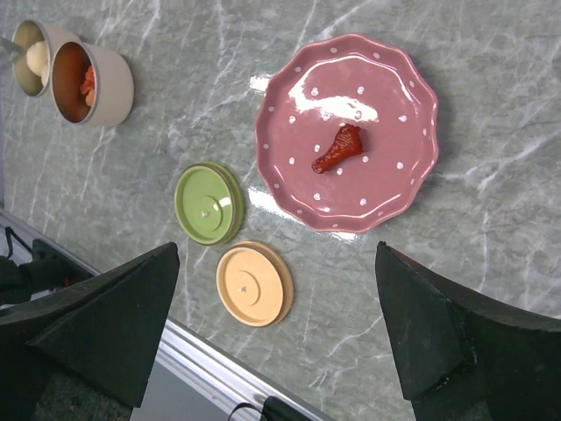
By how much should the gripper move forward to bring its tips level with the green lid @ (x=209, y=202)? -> ~8.6 in.
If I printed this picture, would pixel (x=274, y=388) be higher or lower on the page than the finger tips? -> Lower.
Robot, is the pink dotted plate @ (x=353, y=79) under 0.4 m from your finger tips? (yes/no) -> Yes.
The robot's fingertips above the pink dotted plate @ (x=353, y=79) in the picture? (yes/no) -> No.
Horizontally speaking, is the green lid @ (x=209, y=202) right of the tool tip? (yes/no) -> No.
